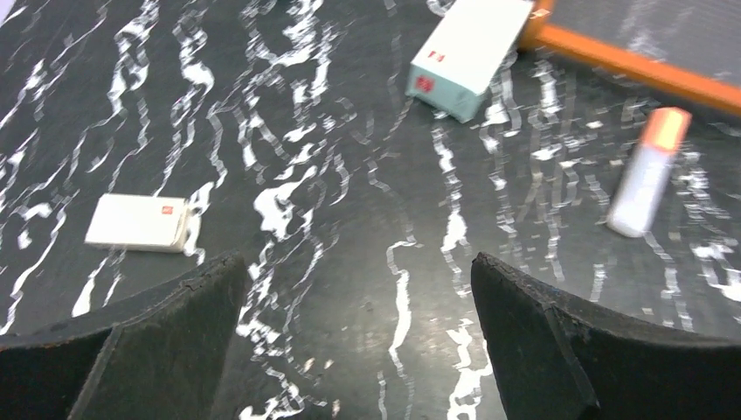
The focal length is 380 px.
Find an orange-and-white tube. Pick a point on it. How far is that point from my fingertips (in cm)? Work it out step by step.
Where the fingertips would meet: at (357, 258), depth ≈ 14.9 cm
Orange-and-white tube: at (636, 200), depth ≈ 26.5 cm
Forward = object depth - fingertip depth = 26.5 - 14.9 = 11.6 cm
Right of the fingertips ≈ 19.6 cm
Down from the fingertips ≈ -2.7 cm
Total distance = √(forward² + right² + down²) = √(11.6² + 19.6² + (-2.7)²) = 22.9 cm
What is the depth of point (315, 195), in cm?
26.7
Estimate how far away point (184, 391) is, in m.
0.098
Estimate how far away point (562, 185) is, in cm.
27.9
